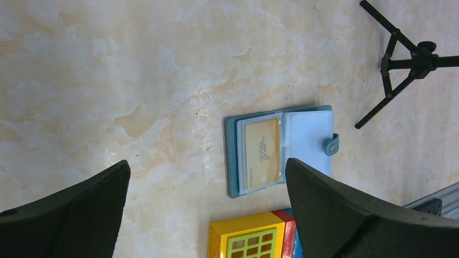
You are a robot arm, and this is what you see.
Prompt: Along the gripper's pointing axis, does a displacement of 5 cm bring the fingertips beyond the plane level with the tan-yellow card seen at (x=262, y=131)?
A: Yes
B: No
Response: B

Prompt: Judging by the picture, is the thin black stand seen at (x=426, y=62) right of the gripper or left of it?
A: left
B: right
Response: B

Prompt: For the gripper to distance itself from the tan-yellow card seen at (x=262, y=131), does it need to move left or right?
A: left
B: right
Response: A

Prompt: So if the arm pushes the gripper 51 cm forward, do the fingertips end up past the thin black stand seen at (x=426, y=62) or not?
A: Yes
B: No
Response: A

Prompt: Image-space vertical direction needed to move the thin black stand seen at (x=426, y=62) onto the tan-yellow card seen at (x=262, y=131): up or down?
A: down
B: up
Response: A

